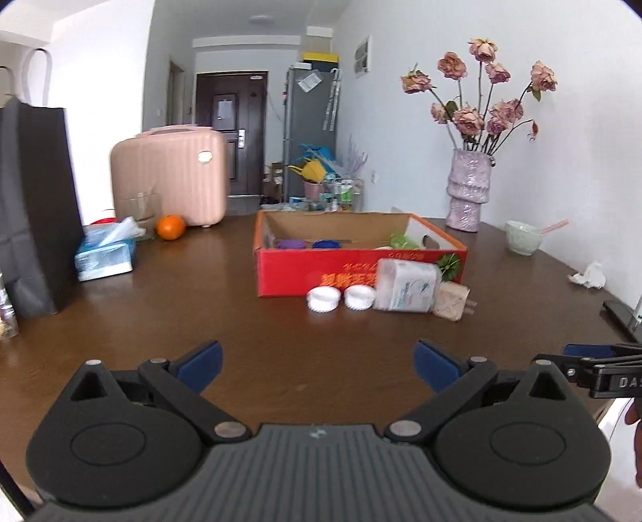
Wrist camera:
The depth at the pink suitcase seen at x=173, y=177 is 61.2 cm.
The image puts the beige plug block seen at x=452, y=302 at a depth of 36.9 cm.
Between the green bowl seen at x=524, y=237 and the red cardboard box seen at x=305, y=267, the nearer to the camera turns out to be the red cardboard box.
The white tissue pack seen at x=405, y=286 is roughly 8.4 cm across.
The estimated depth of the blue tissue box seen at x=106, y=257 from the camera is 42.0 cm.
